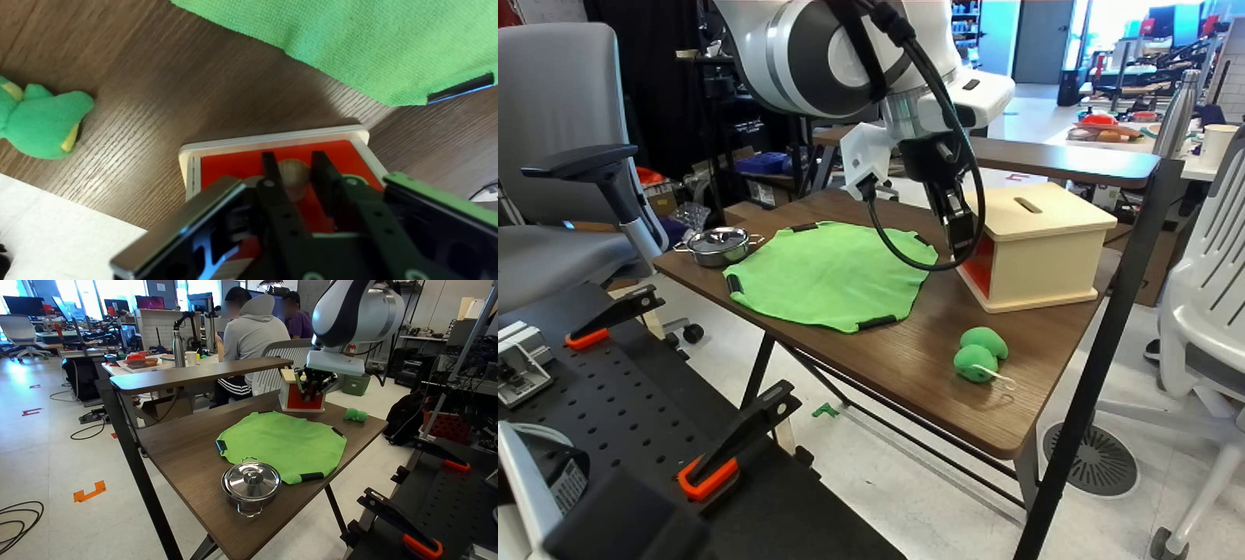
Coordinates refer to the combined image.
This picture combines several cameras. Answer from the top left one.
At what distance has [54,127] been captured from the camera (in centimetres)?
16.5

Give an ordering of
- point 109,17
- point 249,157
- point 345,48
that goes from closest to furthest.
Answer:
1. point 109,17
2. point 345,48
3. point 249,157

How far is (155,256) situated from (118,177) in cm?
16.7

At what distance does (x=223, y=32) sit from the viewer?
0.559 ft

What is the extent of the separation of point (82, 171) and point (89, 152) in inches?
0.84

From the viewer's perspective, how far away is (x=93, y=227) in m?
1.309

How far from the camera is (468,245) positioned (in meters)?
0.094

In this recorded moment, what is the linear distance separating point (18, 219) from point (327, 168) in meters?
1.515

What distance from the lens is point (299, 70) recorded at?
0.192 meters

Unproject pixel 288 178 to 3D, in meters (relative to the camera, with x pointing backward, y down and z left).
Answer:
(-0.167, 0.022, -0.022)

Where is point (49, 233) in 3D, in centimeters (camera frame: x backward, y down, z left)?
(-129.3, 41.9, 90.2)

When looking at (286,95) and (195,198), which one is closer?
(195,198)

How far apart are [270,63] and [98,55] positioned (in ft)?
0.342

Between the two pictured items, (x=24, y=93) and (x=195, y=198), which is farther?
(x=24, y=93)

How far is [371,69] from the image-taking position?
0.193m

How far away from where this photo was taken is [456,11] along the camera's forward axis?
0.174 m

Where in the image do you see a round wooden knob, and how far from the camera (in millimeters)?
(293,174), 167 millimeters

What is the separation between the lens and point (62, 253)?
1395mm
